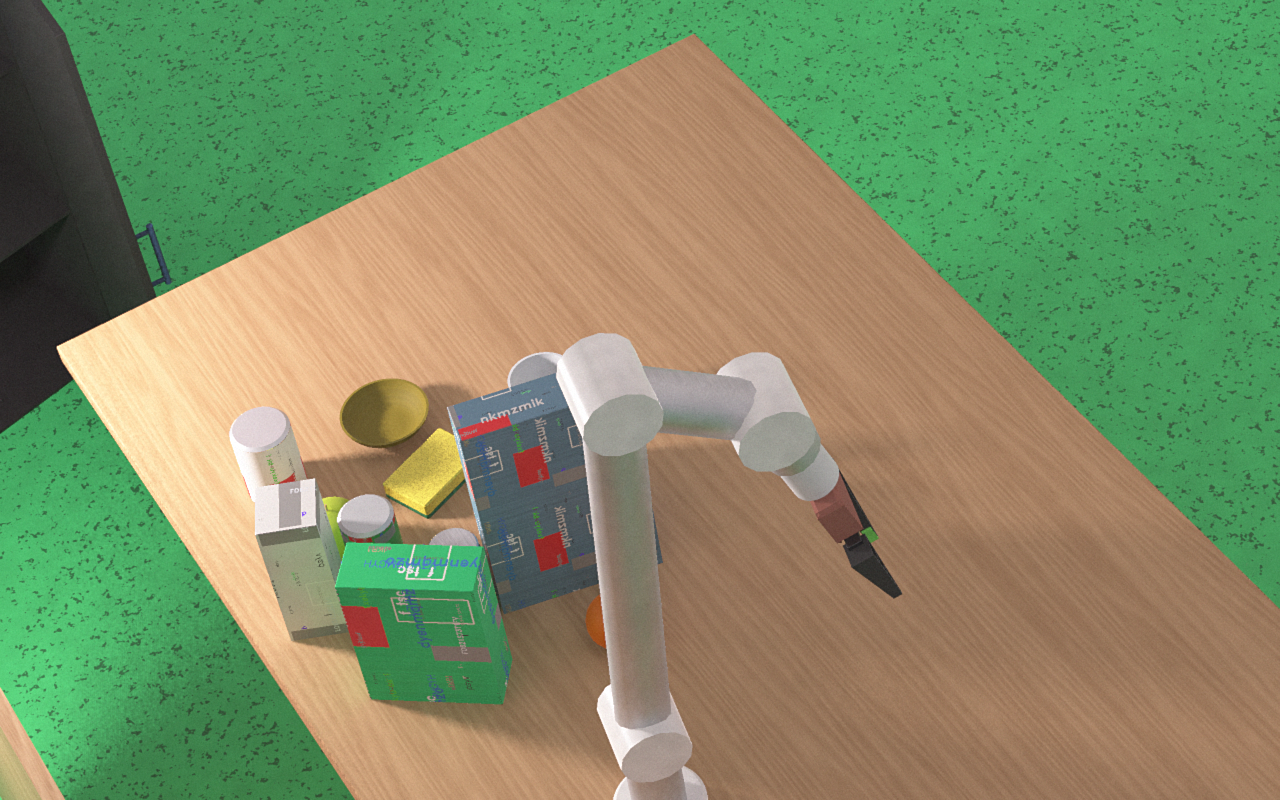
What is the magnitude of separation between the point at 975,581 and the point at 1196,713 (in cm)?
30.7

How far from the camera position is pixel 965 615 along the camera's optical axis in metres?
3.409

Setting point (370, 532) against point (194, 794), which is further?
point (194, 794)

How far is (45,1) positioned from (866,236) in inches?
99.20

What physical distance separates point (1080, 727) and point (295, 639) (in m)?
0.915

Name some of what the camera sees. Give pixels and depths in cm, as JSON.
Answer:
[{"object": "can", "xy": [266, 448], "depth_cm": 357.5}]

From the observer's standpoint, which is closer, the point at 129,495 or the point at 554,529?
the point at 554,529

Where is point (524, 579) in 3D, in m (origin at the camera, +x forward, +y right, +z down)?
(3.463, -0.133, 0.207)

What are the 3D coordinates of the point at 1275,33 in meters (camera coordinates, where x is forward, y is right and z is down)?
(5.320, 1.126, -0.649)

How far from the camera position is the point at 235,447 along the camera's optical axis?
3.587 m

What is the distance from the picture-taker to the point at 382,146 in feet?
17.774

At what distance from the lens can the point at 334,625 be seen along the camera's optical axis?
349.5 cm

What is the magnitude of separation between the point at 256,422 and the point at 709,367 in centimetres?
56.3

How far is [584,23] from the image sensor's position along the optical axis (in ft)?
18.304

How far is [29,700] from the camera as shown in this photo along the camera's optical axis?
4647 mm

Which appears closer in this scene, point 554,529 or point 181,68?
point 554,529

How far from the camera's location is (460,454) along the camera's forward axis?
3.342 m

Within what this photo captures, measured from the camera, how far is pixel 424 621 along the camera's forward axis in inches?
130.28
